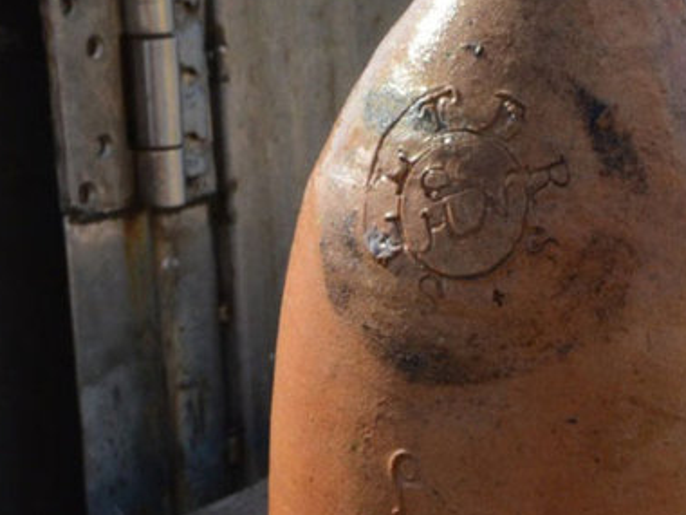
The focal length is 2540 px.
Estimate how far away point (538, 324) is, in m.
0.388
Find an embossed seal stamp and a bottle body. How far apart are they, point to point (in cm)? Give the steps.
Embossed seal stamp: at (454, 185), depth: about 39.1 cm
Bottle body: at (546, 427), depth: about 39.0 cm
Offset in the image plane: about 4.0 cm
Depth offset = 39.1 - 39.0 = 0.1 cm
Distance = sqrt(offset in the image plane^2 + depth offset^2) = sqrt(4.0^2 + 0.1^2) = 4.0 cm
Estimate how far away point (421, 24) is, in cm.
40.3
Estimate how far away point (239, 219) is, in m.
0.680
